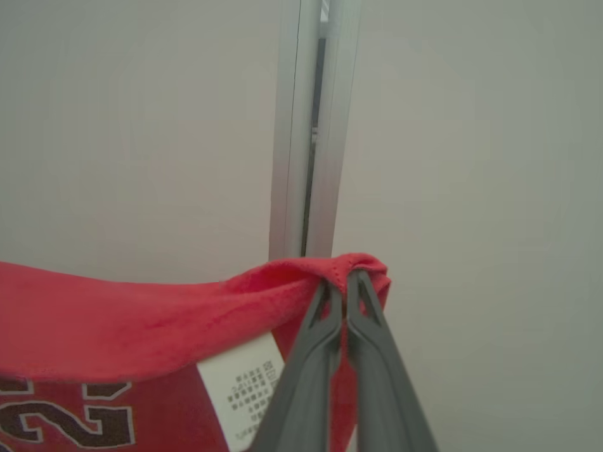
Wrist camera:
am i right that the surface at column 575, row 265 is further from camera than the surface at column 167, row 51
Return JSON. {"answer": false}
Which is nearest the camera out of the surface at column 437, row 239 and the surface at column 92, row 200? Return JSON. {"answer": "surface at column 437, row 239"}
In this picture, how far from the camera is the surface at column 472, row 331 in m? Return JSON. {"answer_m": 0.292}
How far away does the surface at column 401, row 157 sit from the point where this was shot in m? Return JSON. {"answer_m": 0.299}
